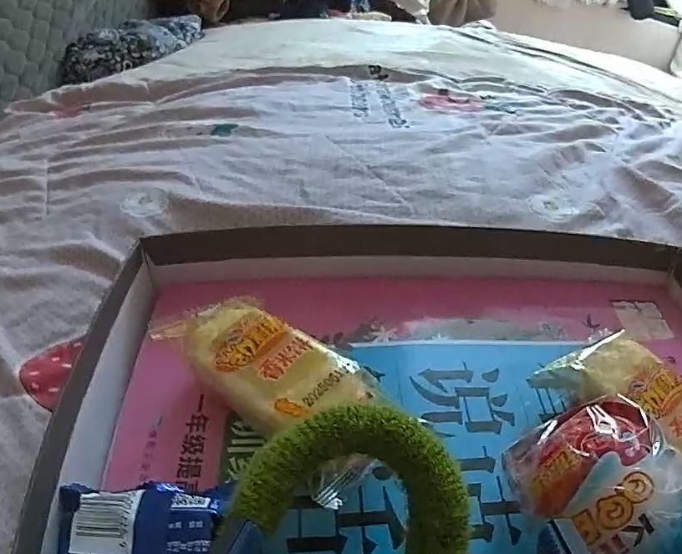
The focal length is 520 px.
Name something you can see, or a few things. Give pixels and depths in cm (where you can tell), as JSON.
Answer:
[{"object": "wrinkled bed sheet", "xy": [412, 152], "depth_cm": 38.5}, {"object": "fuzzy green ring", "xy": [353, 546]}]

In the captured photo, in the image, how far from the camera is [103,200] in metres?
0.343

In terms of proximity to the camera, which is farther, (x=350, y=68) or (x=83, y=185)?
(x=350, y=68)

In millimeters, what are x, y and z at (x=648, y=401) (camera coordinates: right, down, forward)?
(114, 42, 163)

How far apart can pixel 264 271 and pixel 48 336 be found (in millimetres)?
119

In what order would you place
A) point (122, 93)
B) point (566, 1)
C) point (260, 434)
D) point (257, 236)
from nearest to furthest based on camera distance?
point (260, 434) < point (257, 236) < point (122, 93) < point (566, 1)

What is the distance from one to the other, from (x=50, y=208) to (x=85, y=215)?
0.152ft

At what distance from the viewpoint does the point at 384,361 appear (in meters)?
0.217

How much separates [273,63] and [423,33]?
0.492 m

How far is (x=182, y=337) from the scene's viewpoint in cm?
20.0

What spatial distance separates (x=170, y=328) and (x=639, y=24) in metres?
2.872

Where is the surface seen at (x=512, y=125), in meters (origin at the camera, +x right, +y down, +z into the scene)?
(0.158, -0.151, 0.464)

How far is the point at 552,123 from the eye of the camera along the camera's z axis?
50.4 centimetres

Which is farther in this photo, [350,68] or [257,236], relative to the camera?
[350,68]

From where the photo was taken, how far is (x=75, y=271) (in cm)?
27.8

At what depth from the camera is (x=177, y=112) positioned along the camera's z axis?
0.490m

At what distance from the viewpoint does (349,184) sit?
1.129 ft

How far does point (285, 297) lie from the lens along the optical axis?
250mm
